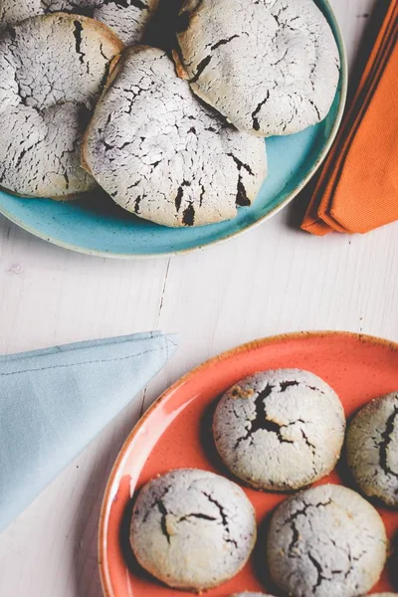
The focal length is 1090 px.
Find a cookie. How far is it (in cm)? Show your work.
Position in the image: (168, 148)
Edges: (106, 93), (236, 210)
Apparent span = sqrt((236 - 106)^2 + (210 - 93)^2) = 175 px
Physical span ≈ 8.5 cm
Distance = focal length * physical span / apparent span = 1090 * 8.5 / 175 = 52.9 cm
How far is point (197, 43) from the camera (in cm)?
52.1
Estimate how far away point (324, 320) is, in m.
0.588
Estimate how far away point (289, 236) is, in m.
0.593
